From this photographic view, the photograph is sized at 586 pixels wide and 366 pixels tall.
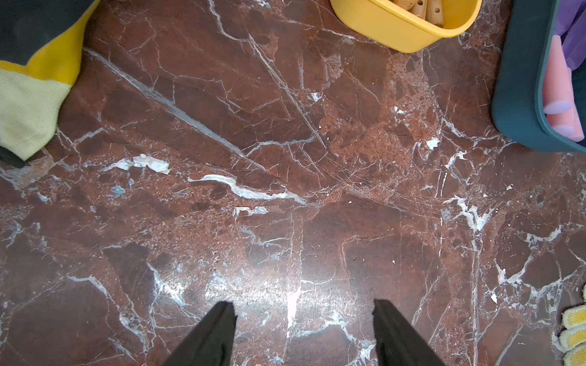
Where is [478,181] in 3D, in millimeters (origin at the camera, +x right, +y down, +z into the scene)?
(272, -2, 318)

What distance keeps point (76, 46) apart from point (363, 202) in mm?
308

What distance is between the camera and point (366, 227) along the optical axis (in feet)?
0.914

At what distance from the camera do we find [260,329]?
0.828 ft

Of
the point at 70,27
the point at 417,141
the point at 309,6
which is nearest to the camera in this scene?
the point at 70,27

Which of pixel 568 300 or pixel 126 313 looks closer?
pixel 126 313

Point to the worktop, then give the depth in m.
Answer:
[296, 159], 0.257 m

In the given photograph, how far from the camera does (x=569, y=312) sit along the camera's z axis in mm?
363

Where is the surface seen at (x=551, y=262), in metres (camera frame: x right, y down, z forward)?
(0.435, 0.126, 0.359)

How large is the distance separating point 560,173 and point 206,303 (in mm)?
568

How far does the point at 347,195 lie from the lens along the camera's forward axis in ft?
0.892

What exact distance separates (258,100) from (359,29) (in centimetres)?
14.0

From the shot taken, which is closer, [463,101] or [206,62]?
[206,62]

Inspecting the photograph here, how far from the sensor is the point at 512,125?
293 millimetres

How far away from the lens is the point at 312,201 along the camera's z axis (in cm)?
26.2

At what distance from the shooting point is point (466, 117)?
0.310 meters

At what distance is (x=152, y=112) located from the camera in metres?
0.225

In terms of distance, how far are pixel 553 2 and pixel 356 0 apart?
0.848 feet
